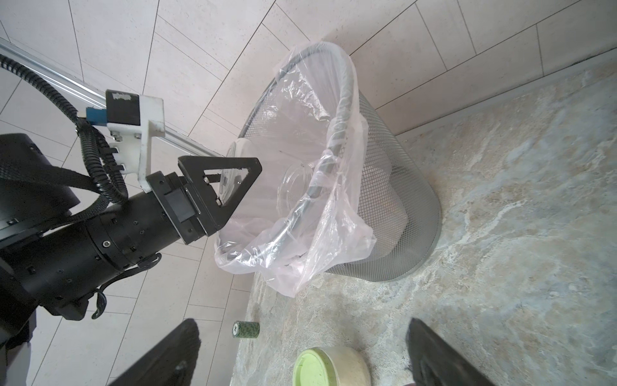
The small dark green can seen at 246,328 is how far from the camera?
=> 0.602 m
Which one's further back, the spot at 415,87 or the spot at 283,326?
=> The spot at 283,326
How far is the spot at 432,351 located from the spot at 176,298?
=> 0.748 m
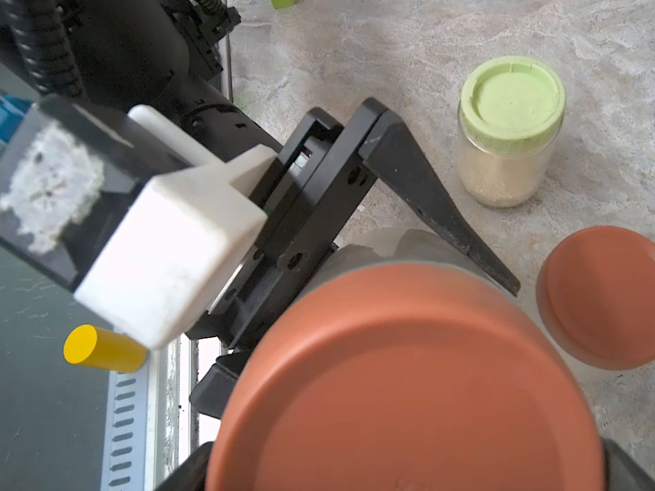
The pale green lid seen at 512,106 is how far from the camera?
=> 0.303 m
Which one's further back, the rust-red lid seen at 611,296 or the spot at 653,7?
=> The spot at 653,7
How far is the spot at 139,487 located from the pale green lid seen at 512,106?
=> 0.427 m
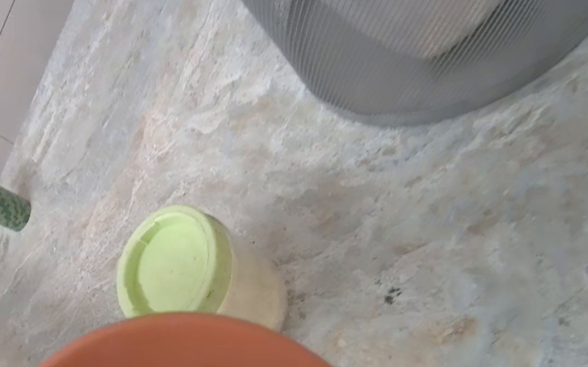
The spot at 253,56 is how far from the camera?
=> 0.494 m
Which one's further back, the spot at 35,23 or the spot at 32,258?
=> The spot at 35,23
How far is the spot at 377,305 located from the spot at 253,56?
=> 0.250 m
